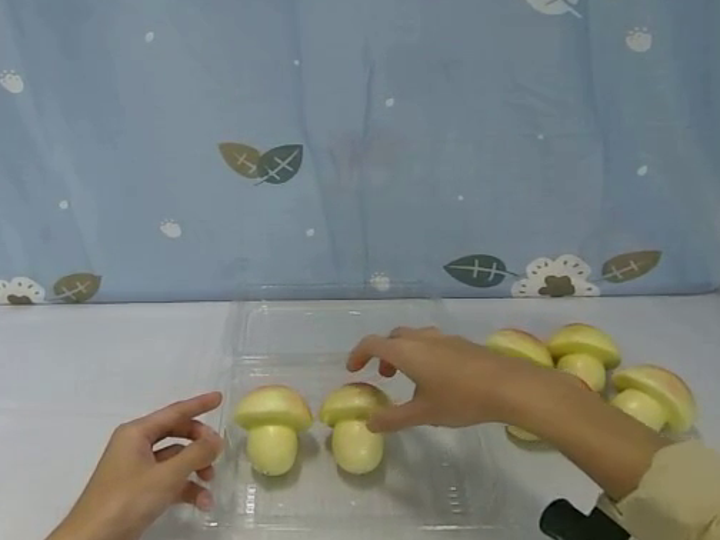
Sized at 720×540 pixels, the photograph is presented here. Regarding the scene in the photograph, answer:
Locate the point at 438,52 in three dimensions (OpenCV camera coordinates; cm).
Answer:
(7.7, -23.5, 63.6)

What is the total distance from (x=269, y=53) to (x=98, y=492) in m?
0.445

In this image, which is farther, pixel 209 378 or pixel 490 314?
pixel 490 314

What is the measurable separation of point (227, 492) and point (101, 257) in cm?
33.4

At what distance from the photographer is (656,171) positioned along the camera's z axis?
28.86 inches

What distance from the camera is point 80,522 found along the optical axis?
0.412 meters

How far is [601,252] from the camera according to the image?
0.778m

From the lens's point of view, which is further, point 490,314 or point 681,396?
point 490,314

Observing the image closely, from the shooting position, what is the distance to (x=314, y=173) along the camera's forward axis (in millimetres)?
702

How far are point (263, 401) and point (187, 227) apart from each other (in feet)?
0.805

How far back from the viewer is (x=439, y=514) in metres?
0.550

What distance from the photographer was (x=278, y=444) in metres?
0.558

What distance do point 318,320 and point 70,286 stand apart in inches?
11.84

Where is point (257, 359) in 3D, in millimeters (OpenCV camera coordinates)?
(-99, 94, 642)

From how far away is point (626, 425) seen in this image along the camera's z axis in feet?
1.333

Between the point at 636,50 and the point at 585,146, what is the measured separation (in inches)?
4.39

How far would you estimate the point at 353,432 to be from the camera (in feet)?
1.843

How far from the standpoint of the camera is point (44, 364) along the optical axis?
2.109ft

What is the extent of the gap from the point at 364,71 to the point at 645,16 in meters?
0.265

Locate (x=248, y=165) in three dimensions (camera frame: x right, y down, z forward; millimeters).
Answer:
(-118, -123, 688)
